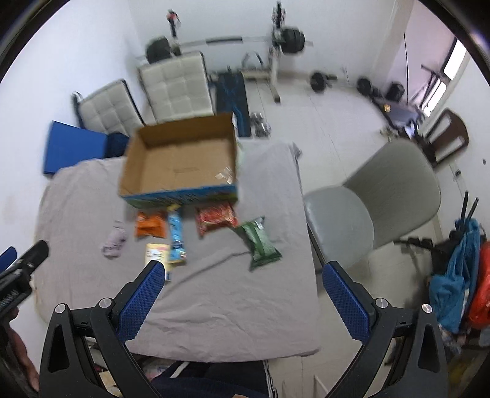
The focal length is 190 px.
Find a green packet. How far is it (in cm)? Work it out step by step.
Pixel: (259, 241)
Opposite edges: (248, 221), (267, 264)
Size in pixels = √((267 - 248)² + (264 - 221)²) = 47 px
Actual size ≈ 12.1 cm
Distance from the camera = focal length × actual size / size in pixels = 190 × 12.1 / 47 = 48.9 cm
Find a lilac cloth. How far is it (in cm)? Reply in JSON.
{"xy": [114, 241], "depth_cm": 45.4}
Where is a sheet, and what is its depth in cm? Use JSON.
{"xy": [214, 290], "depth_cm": 43.9}
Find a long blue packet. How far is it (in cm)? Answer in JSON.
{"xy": [177, 239], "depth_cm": 46.8}
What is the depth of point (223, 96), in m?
1.499
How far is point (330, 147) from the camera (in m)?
1.486
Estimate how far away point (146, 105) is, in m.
1.730
